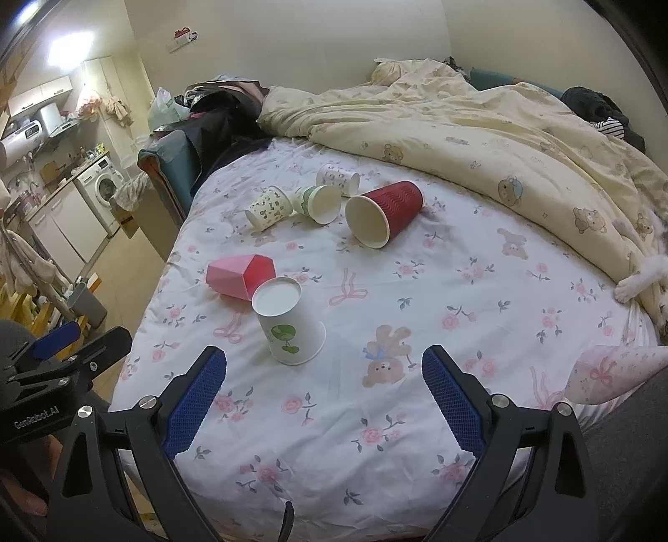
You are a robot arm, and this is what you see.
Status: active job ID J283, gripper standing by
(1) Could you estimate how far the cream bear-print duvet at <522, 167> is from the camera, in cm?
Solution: 33.5 cm
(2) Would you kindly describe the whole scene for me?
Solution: A gripper with two blue-padded jaws is facing a bed where several paper cups lie scattered on a patterned sheet. A rumpled cream duvet is pushed towards the back and right, and dark clothing is piled at the left. Beyond the bed on the left is a small kitchen area with white cabinets and a washing machine.
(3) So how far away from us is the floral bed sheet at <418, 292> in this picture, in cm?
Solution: 31.5 cm
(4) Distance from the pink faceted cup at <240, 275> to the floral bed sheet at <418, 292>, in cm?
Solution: 22.7 cm
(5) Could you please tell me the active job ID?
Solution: It's J283.
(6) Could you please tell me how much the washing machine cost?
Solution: Sorry, the photo can't tell me that.
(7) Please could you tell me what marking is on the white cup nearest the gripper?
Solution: It has a green plant-like design printed on its side.
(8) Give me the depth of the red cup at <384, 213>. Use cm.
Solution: 34.2 cm
